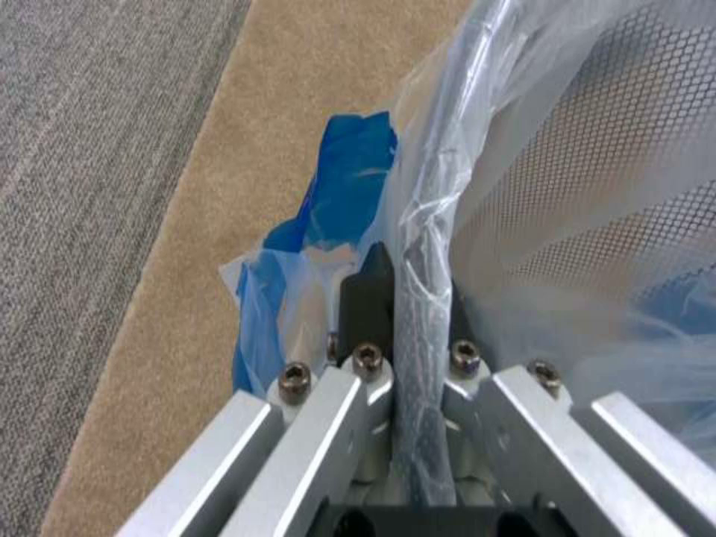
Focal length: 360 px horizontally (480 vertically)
Is the separation between the point at (92, 49) and the camera under 0.32 m?
=> Nope.
What is the Euclidean distance between the point at (201, 69) and the point at (92, 49)?
=> Approximately 0.134 m.
Is the point at (165, 101) nearer the camera than the point at (220, 380), or is it the reverse?
=> The point at (220, 380).
What's the camera depth reading for the point at (53, 277)?
=> Approximately 0.378 m.
camera to the point at (253, 112) distance pls
=> Approximately 0.514 m.
